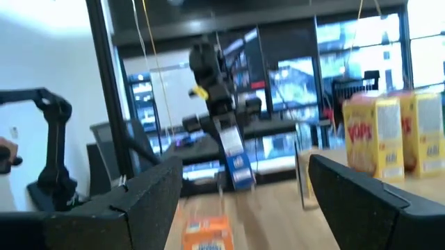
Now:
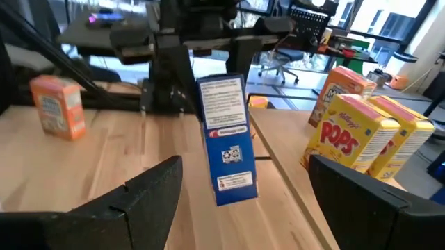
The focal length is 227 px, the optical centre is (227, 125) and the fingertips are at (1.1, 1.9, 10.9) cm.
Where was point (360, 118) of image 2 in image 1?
[363, 107]
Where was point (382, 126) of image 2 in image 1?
[377, 103]
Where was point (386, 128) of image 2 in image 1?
[383, 104]
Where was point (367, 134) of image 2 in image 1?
[372, 115]
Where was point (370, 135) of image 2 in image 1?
[374, 114]
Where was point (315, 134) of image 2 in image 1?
[347, 140]
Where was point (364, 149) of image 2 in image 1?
[378, 127]
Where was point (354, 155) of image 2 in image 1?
[374, 136]
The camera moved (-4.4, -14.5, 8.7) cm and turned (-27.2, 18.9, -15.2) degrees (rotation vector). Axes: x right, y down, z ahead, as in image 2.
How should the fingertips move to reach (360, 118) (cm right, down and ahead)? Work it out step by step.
Match in image 1: (363, 107)
Lens distortion: small
Without the rotation = (363, 107) rotated by (27.2, -18.9, 15.2) degrees = (299, 25)
Disparity in y = 25 - 118 = -93 px
Pixels from centre = 25 - 125 = -100 px
Depth = (focal length · move down - pixels from centre · move ahead) / disparity = (227 · (-14.5) - (-100) · 8.7) / (-93) = (-3291.5 - (-870)) / (-93) = -2421.5 / (-93) = 26.0 cm
Right of the camera ≈ 15.5 cm
Down from the camera ≈ -0.8 cm
Offset = (right, down, depth) - fingertips = (15.5, -0.8, 26.0) - (1.1, 1.9, 10.9) = (14.4, -2.7, 15.1) cm
Between the fingers? no
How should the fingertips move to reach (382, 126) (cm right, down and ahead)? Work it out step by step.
Match in image 1: (377, 103)
Lens distortion: small
Without the rotation = (377, 103) rotated by (27.2, -18.9, 15.2) degrees = (311, 26)
Disparity in y = 26 - 126 = -100 px
Pixels from centre = 26 - 125 = -99 px
Depth = (focal length · move down - pixels from centre · move ahead) / disparity = (227 · (-14.5) - (-99) · 8.7) / (-100) = (-3291.5 - (-861.3)) / (-100) = -2430.2 / (-100) = 24.3 cm
Right of the camera ≈ 16.8 cm
Down from the camera ≈ 0.2 cm
Offset = (right, down, depth) - fingertips = (16.8, 0.2, 24.3) - (1.1, 1.9, 10.9) = (15.7, -1.7, 13.4) cm
Between the fingers? no
